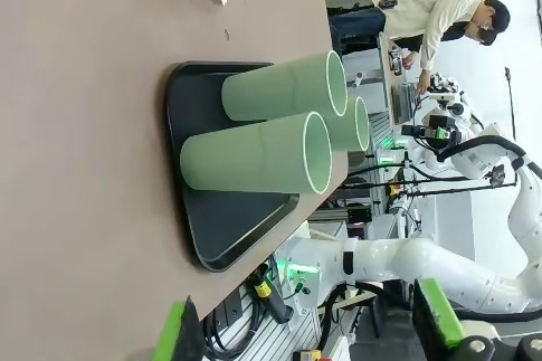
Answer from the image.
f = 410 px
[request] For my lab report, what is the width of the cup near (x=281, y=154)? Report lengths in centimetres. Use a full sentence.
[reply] The estimated width of the cup near (x=281, y=154) is 6.9 centimeters.
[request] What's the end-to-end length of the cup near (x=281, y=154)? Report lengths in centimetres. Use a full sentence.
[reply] The estimated length of the cup near (x=281, y=154) is 16.4 centimeters.
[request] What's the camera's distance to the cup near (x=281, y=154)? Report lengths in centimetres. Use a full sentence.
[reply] Along the camera's viewing axis, the cup near (x=281, y=154) is 38.1 centimeters out.
